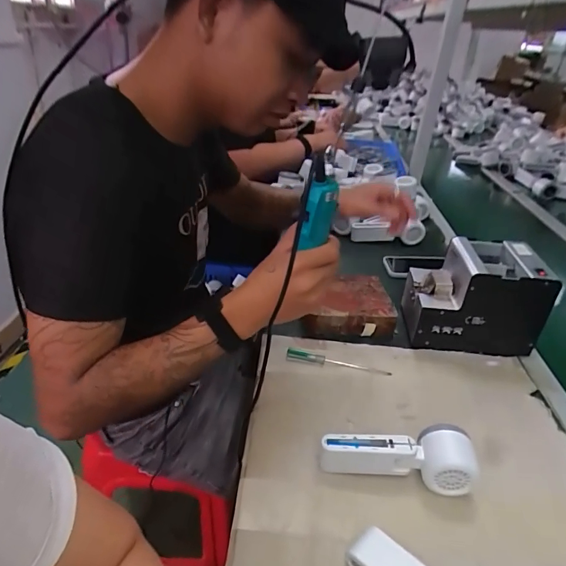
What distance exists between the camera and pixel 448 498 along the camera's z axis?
0.446 metres

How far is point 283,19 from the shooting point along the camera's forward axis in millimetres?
397

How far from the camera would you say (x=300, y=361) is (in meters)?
0.604

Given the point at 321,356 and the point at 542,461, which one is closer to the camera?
the point at 542,461

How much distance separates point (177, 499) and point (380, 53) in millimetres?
933

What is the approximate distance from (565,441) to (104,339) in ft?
1.844

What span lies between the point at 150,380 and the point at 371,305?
361 mm

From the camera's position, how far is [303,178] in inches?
43.52

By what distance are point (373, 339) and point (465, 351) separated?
14.0 centimetres

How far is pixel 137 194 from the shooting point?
592mm

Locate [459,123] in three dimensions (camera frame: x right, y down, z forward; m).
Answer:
(0.769, -0.695, 1.814)

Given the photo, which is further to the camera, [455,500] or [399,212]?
[399,212]

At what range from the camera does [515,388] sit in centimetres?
58.0

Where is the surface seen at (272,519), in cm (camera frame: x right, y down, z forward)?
(-1.1, 23.4, 41.1)

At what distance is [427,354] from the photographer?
64.2 centimetres

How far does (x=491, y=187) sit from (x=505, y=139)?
0.162m

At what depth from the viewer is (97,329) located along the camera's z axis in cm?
45.8

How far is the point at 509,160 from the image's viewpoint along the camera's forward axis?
1363 mm

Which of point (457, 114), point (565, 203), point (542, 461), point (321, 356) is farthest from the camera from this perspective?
point (457, 114)

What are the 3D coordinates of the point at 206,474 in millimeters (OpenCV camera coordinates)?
(-124, 312, 678)

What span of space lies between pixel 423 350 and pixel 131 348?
0.427m

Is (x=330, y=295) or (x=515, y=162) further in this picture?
(x=515, y=162)

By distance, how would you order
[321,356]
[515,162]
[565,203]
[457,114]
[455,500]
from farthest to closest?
1. [457,114]
2. [515,162]
3. [565,203]
4. [321,356]
5. [455,500]
